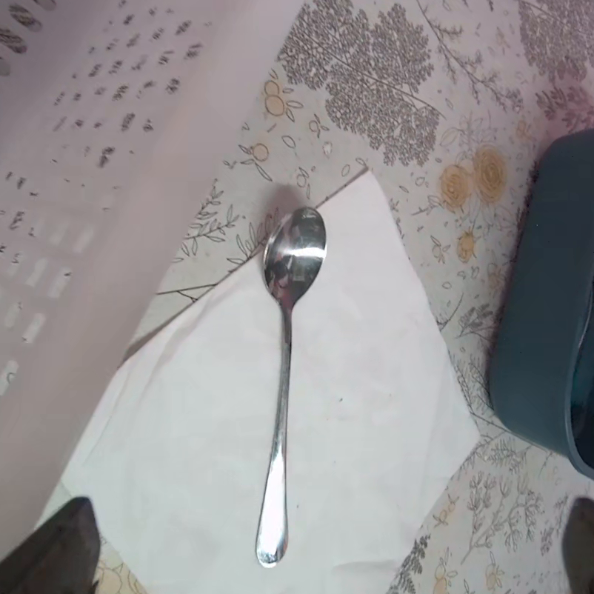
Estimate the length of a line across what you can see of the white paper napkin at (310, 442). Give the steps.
True span: about 20.0 cm
Edge pixels: (137, 576), (443, 341)
Span in pixels = sqrt((443 - 137)^2 + (576 - 341)^2) = 386 px
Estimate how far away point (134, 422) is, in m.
0.204
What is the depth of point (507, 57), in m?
0.368
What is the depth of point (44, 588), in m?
0.075
